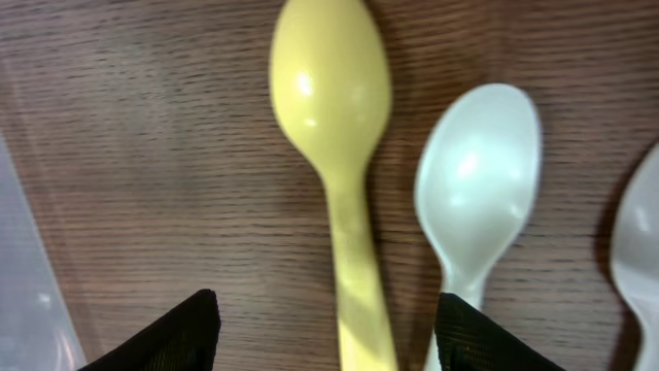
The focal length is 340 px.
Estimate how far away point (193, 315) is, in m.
0.077
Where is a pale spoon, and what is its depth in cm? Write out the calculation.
Position in the image: (479, 165)
Endpoints: (440, 263), (517, 89)
Apparent size = √((517 − 440)² + (263 − 89)²) = 190 px
Actual size ≈ 5.6 cm
Distance = focal length × actual size / apparent size = 340 × 5.6 / 190 = 10.0 cm
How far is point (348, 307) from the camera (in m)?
0.117
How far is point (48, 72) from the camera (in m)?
0.115
